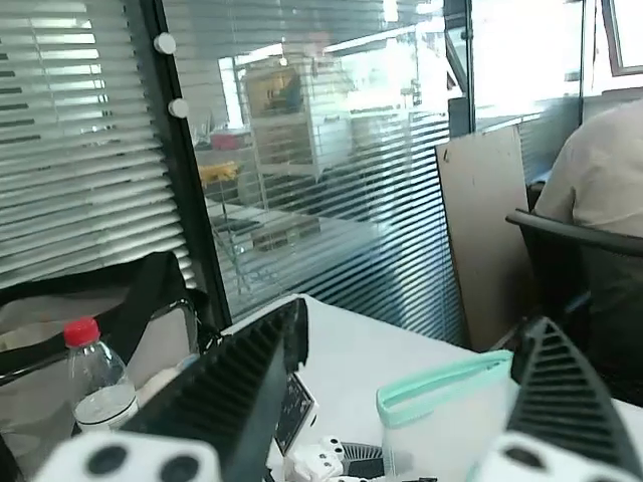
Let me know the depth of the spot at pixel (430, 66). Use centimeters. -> 124.1 cm.
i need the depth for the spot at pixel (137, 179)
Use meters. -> 0.752 m.
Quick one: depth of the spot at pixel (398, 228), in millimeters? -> 1230 mm.
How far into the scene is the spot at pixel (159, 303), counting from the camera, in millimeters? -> 605 mm.
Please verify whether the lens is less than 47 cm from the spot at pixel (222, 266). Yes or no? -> No.
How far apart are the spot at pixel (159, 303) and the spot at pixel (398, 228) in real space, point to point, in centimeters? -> 76.7 cm.
